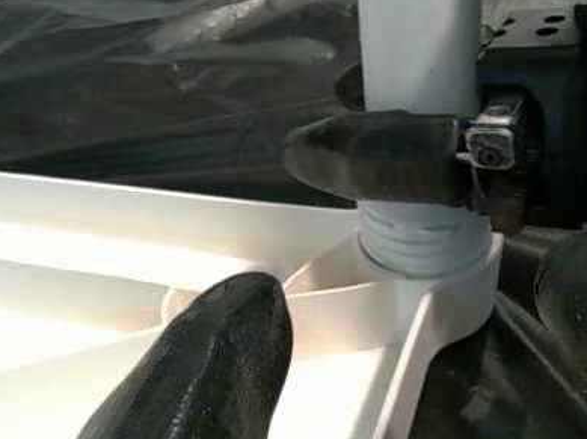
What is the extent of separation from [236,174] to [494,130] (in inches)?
6.63

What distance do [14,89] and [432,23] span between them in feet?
1.028

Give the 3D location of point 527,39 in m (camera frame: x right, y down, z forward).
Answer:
(0.061, -0.047, 0.155)

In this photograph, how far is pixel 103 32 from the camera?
440mm

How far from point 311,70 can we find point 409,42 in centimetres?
22.5

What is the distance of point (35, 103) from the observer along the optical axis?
1.241 feet

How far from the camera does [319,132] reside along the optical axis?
18.1 cm

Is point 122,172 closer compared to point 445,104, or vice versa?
point 445,104

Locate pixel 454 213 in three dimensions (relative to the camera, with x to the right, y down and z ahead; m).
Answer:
(0.049, -0.002, 0.181)

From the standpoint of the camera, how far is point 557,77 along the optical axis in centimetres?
14.7

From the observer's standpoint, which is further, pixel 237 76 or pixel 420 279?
pixel 237 76

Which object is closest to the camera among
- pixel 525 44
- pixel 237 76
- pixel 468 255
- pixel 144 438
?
pixel 144 438

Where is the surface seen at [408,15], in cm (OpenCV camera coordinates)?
(3.0, -5.3, 15.8)

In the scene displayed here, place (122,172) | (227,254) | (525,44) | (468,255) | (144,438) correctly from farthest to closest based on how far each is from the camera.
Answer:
(122,172) > (227,254) > (468,255) > (525,44) > (144,438)

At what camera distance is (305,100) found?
1.147 feet

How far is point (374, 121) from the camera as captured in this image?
169 mm

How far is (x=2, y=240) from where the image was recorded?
0.911 ft

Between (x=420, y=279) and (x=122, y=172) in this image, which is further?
(x=122, y=172)

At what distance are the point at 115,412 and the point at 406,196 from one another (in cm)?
11.6

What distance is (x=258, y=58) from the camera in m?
0.405

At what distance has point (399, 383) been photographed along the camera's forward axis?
16.8 centimetres

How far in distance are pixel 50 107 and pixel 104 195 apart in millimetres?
145
